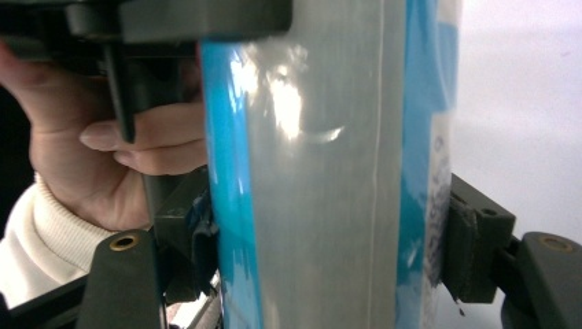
Prompt: In this picture, how far from the camera is the spot at column 139, row 163? Use m. Answer in JSON.
Response: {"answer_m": 0.126}

Prompt: At what distance from the camera does the spot at column 126, row 218 appear? Use m. Answer in JSON.
Response: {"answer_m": 0.155}

Prompt: Now determine: the spot at column 196, row 91 or the spot at column 295, row 88, which is farther from the camera? Answer in JSON.
Response: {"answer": "spot at column 196, row 91"}

Prompt: Tell me if the spot at column 526, row 220 is farther away than the spot at column 476, row 169. Answer in JSON.
Response: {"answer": false}

Prompt: Need depth of the spot at column 98, row 180 from the camera. Use m. Answer in JSON.
Response: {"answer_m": 0.143}

Prompt: What's the 3D distance the spot at column 98, row 180 to the spot at column 476, row 169? Use m. Answer in JSON.
Response: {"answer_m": 0.208}

